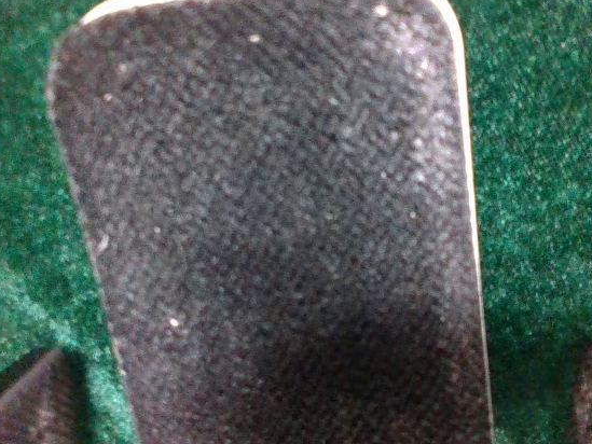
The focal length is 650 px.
Camera-to-dark grey speckled felt-topped block at (280, 232) range?
8.9 cm
Tell me the distance between the camera and the spot at (551, 392).
13.1 cm
distance camera the spot at (228, 361)
9.4 cm
Work out how far the spot at (29, 206) is from the camera's viewpoint.
12.1 cm
Work out how far the spot at (17, 400) is from the camera's viewpoint.
9.5 cm
What's the length of the vector from the spot at (551, 392) to the dark grey speckled felt-topped block at (280, 232)?
7.5 cm
